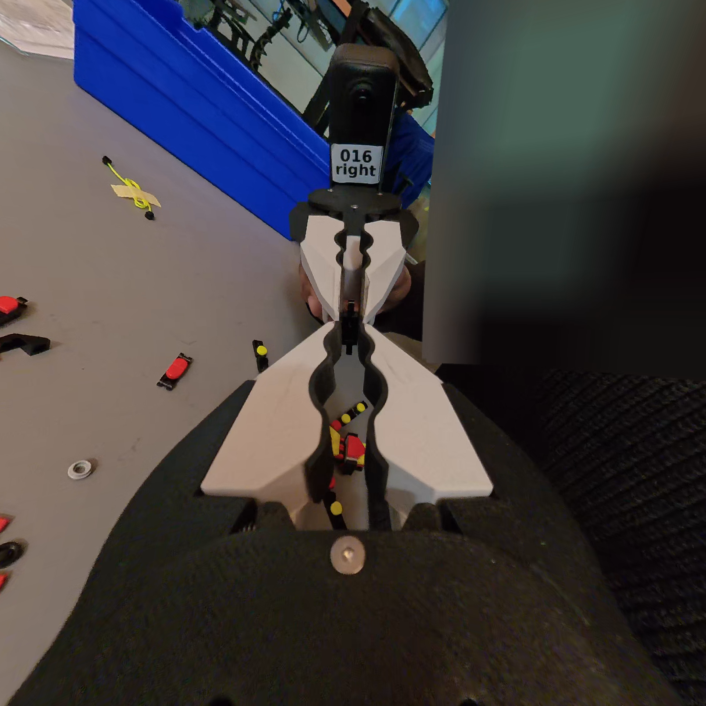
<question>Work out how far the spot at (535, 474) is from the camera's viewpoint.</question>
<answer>About 6.8 centimeters.</answer>
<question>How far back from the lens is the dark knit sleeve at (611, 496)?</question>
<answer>About 13.7 centimeters.</answer>
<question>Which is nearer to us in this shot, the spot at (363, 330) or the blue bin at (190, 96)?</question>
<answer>The spot at (363, 330).</answer>
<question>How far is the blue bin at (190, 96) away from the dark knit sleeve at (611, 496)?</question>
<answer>About 47.8 centimeters.</answer>
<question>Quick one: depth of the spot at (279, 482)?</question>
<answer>About 6.5 centimeters.</answer>
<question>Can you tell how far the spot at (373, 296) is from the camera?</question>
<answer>About 15.0 centimeters.</answer>
